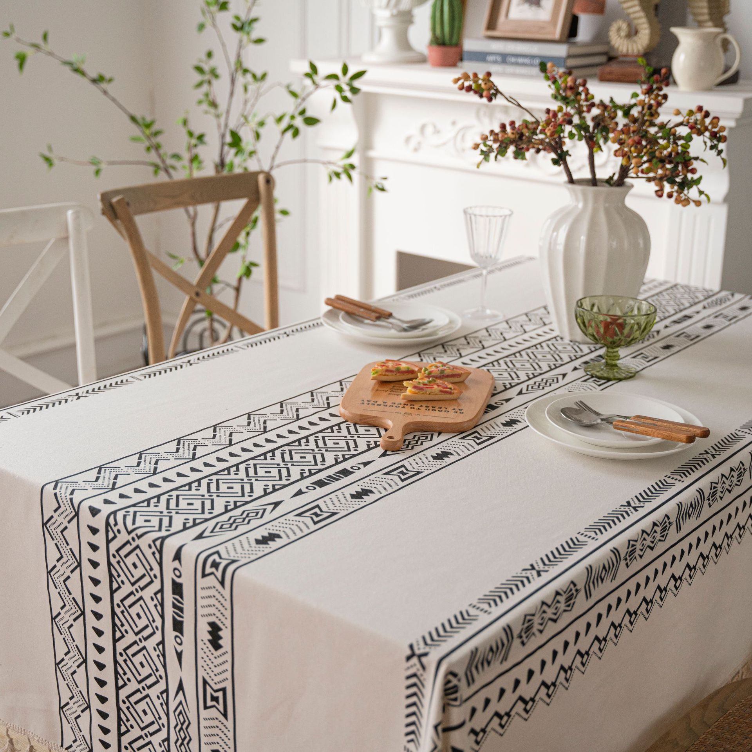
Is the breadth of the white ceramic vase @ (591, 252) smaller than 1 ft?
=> Yes
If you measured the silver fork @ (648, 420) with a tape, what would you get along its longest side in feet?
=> 0.6 ft
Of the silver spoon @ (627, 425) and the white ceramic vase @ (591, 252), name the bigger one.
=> The white ceramic vase
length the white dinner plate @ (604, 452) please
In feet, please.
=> 0.8 ft
